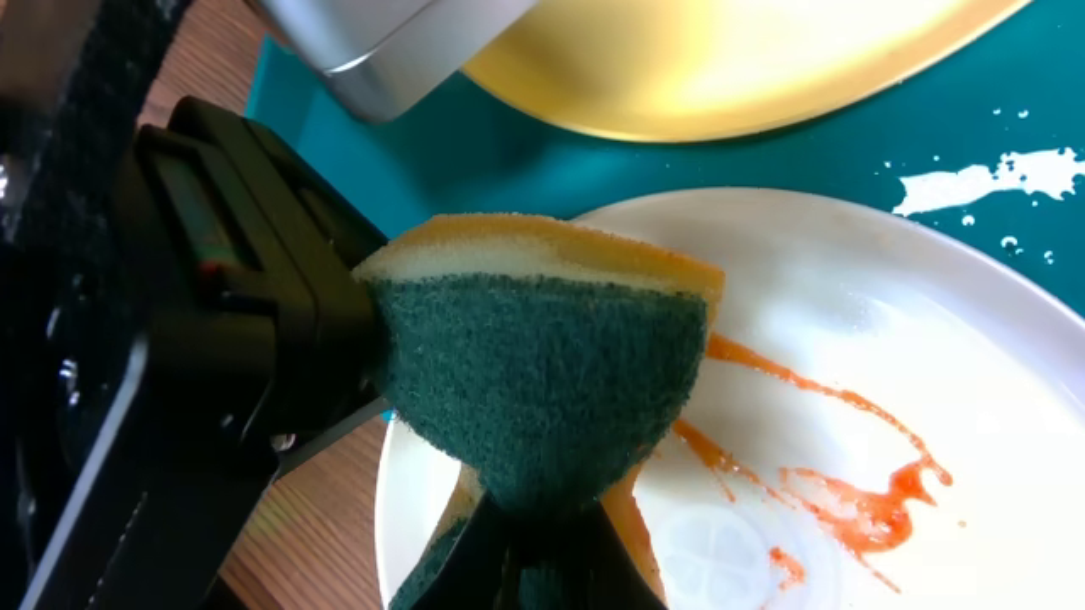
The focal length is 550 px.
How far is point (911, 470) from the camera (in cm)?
12.7
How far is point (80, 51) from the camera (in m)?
0.06
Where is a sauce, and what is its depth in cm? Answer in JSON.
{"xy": [848, 492], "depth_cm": 13.3}
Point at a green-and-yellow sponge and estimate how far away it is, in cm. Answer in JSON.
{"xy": [543, 373], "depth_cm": 7.6}
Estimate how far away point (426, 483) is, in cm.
16.7
